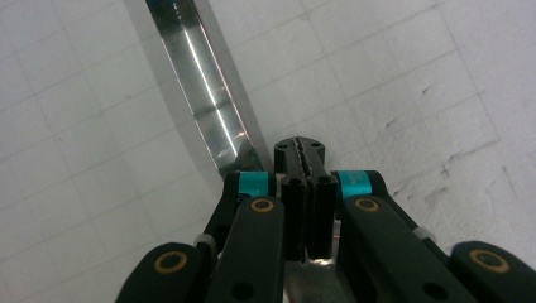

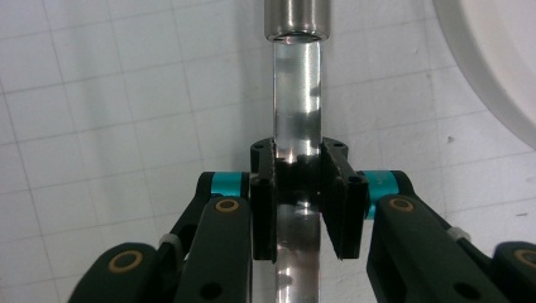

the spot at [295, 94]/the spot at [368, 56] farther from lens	the spot at [368, 56]
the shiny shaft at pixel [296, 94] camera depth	8.5 cm
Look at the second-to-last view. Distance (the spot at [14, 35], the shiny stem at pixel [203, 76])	8.5 cm
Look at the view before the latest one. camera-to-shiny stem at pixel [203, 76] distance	11.1 cm
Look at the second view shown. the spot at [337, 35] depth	10.6 cm
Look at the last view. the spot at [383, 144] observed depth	11.0 cm
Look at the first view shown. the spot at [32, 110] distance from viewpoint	11.8 cm
